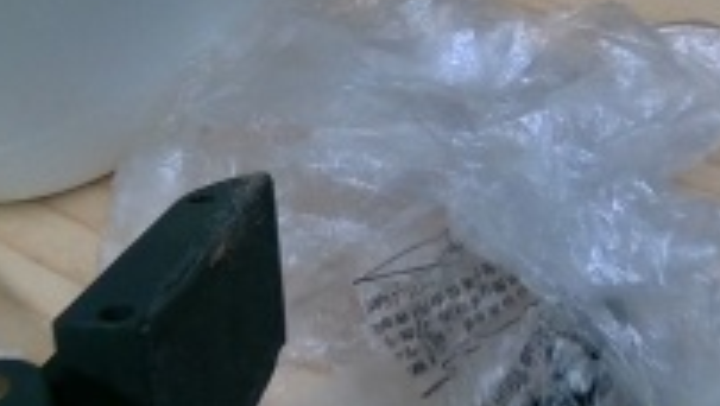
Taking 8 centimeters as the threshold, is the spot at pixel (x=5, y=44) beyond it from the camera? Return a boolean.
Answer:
true
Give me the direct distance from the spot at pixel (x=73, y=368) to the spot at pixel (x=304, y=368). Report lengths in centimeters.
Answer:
approx 7.9 centimeters
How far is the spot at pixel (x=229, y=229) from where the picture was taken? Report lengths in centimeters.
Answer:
8.8 centimeters.
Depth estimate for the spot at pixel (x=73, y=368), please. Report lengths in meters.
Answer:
0.071 meters.
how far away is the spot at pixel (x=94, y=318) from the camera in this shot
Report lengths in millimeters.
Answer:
71 millimeters from the camera.
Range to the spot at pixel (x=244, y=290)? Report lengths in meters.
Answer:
About 0.091 meters.
